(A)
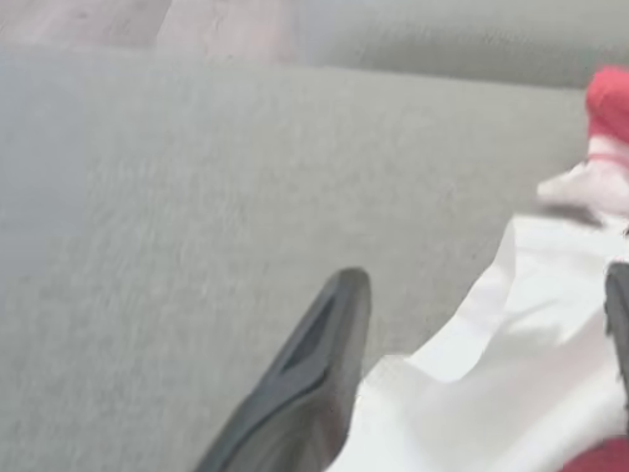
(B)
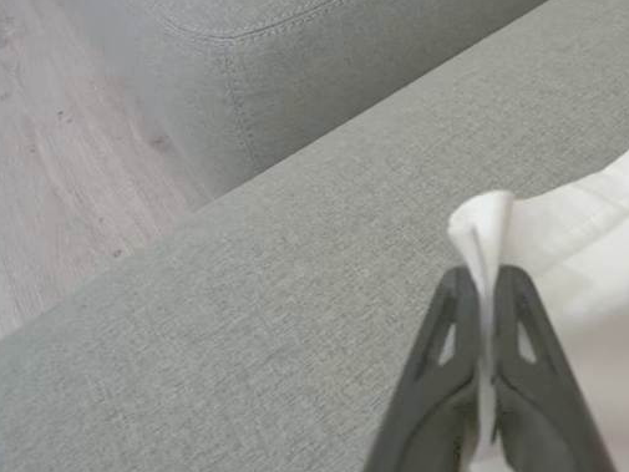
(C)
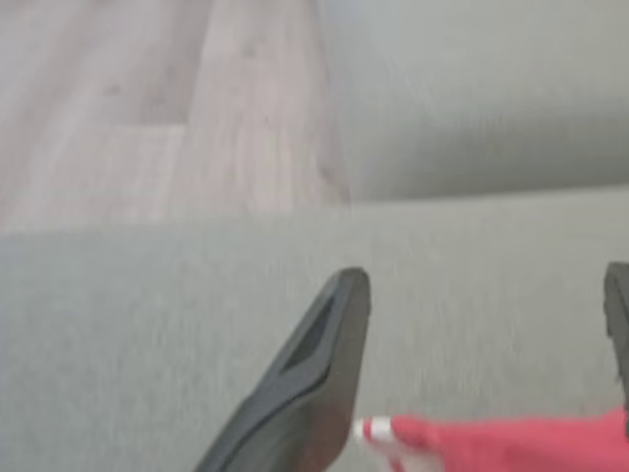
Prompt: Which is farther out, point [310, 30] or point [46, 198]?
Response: point [310, 30]

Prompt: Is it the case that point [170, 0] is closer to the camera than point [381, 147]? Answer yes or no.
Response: no

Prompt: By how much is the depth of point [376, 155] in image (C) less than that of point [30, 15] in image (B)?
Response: 70.0 cm

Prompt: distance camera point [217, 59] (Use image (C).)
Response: 146.6 cm

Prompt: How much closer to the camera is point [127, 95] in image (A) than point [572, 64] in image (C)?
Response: 25.0 cm

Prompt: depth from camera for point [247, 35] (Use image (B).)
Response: 46.1 cm

